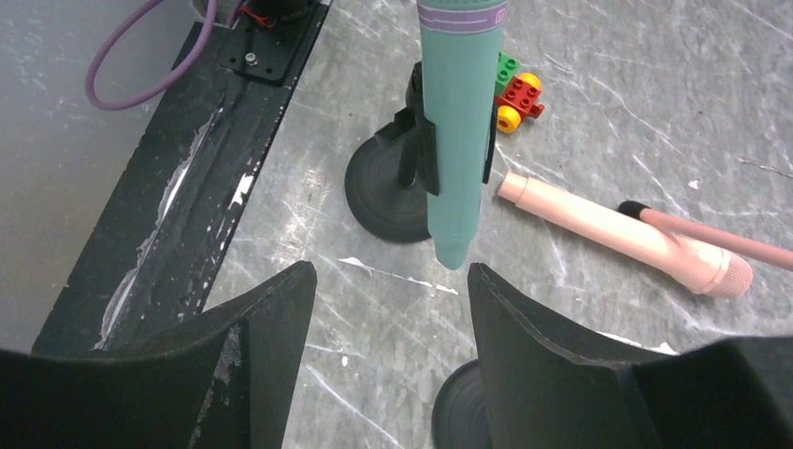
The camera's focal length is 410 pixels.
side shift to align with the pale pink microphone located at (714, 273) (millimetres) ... right 278
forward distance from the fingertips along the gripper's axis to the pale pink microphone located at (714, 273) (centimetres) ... 11.2
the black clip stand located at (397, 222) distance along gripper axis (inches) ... 6.4
